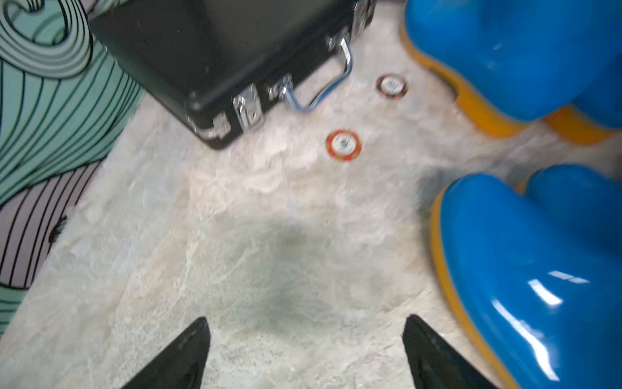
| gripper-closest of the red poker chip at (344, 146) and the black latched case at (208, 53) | red poker chip |
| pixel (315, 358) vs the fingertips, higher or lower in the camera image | lower |
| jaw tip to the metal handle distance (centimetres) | 22.2 |
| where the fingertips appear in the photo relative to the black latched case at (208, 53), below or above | below |
